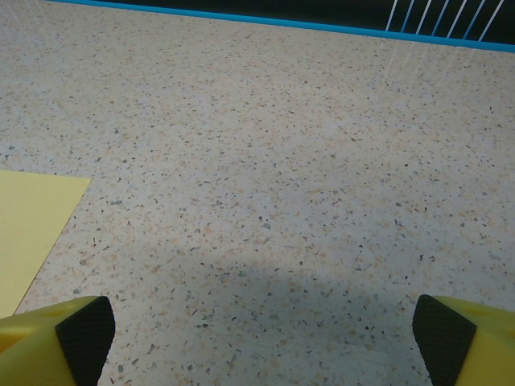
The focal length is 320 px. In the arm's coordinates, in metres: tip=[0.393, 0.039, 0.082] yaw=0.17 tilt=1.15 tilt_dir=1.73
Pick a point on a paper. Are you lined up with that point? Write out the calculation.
Paper: pixel (38, 203)
Spot straight below the gripper: (259, 366)
Offset right in the image: about -0.147 m
Offset up in the image: about 0.097 m
Image right, in the arm's axes = (cos(yaw), sin(yaw)) = (cos(0.17), sin(0.17)) = (0.986, 0.169)
Image up, in the arm's axes = (-sin(yaw), cos(yaw)) = (-0.169, 0.986)
Move = offset right * image right + offset up * image up = -0.147 * (0.986, 0.169) + 0.097 * (-0.169, 0.986) = (-0.161, 0.071) m
Target = tip + move = (0.393, 0.039) + (-0.161, 0.071) = (0.232, 0.110) m
Length of the move = sqrt((-0.161)^2 + 0.071^2) = 0.176 m
Lined up (within 0.02 m)? 0.176 >= 0.02, so no
